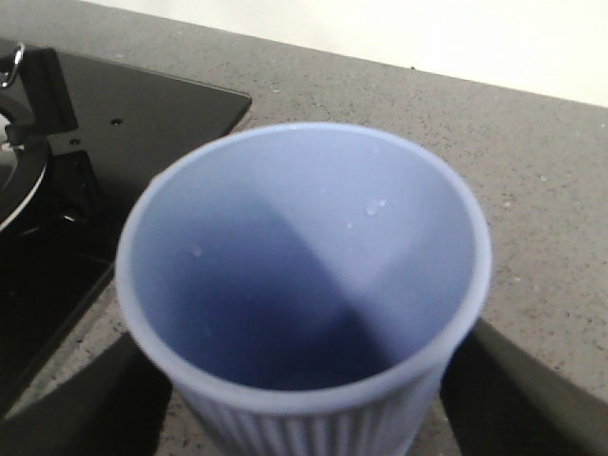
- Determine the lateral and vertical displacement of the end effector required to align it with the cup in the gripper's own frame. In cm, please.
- 0.2 cm to the left, then 0.3 cm up.
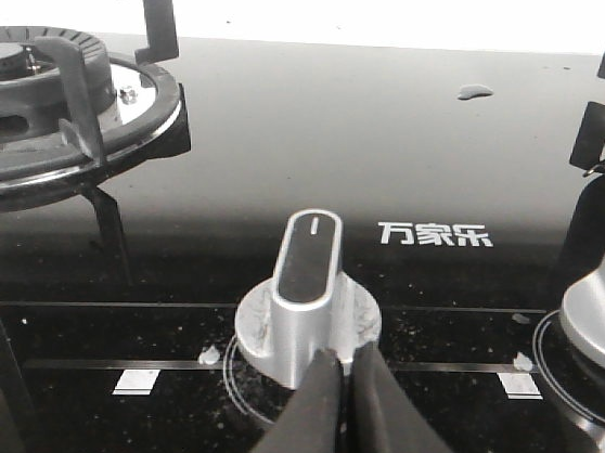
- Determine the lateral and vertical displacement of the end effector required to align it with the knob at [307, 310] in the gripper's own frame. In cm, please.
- 0.9 cm to the left, then 1.0 cm up.
